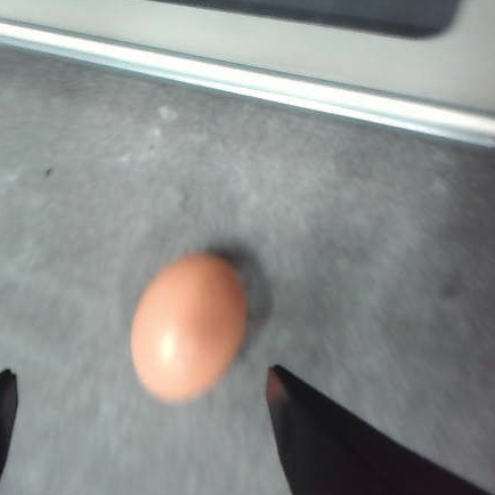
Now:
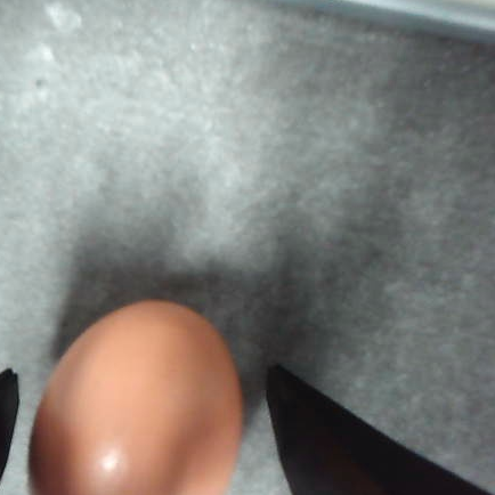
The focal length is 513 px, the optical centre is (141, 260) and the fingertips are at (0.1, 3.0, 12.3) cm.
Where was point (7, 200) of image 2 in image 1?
[127, 209]
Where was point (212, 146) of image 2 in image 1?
[244, 183]
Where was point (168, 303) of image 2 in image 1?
[208, 257]
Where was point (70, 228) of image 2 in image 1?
[161, 225]
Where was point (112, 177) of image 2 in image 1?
[186, 198]
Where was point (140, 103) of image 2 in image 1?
[205, 159]
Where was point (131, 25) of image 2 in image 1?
[204, 118]
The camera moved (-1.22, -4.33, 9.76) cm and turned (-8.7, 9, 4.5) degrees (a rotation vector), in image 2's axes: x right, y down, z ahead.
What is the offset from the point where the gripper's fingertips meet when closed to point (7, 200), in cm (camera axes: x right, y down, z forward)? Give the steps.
Match in image 1: (127, 209)
Lens distortion: small
Corrected for the turn = (127, 209) rotated by (8.7, -9, -4.5) degrees = (36, 131)
Disparity in y = 131 - 200 = -69 px
Pixels from centre = 131 - 260 = -129 px
Depth = (focal length * move down - pixels from centre * move ahead) / disparity = (513 * (-4.33) - (-129) * 9.76) / (-69) = (-2221.29 - (-1259.04)) / (-69) = -962.25 / (-69) = 13.9 cm
Right of the camera = (x - centre x) * depth / focal length = (7 - 141) * 13.9 / 513 = -3.6 cm
Down from the camera = (y - centre y) * depth / focal length = (200 - 260) * 13.9 / 513 = -1.6 cm
From the fingertips = (right, down, depth) - fingertips = (-3.6, -1.6, 13.9) - (0.1, 3.0, 12.3) = (-3.7, -4.6, 1.6) cm
Would closing now pinch that exact spot? no
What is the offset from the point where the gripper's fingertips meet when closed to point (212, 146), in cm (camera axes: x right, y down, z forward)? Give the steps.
Match in image 1: (244, 183)
Lens distortion: small
Corrected for the turn = (244, 183) rotated by (8.7, -9, -4.5) degrees = (155, 98)
Disparity in x = 155 - 212 = -57 px
Pixels from centre = 155 - 141 = 14 px
Depth = (focal length * move right - pixels from centre * move ahead) / disparity = (513 * (-1.22) - 14 * 9.76) / (-57) = (-625.86 - 136.64) / (-57) = -762.5 / (-57) = 13.4 cm
Right of the camera = (x - centre x) * depth / focal length = (212 - 141) * 13.4 / 513 = 1.9 cm
Down from the camera = (y - centre y) * depth / focal length = (146 - 260) * 13.4 / 513 = -3.0 cm
From the fingertips = (right, down, depth) - fingertips = (1.9, -3.0, 13.4) - (0.1, 3.0, 12.3) = (1.8, -6.0, 1.1) cm
Would closing now pinch that exact spot? no
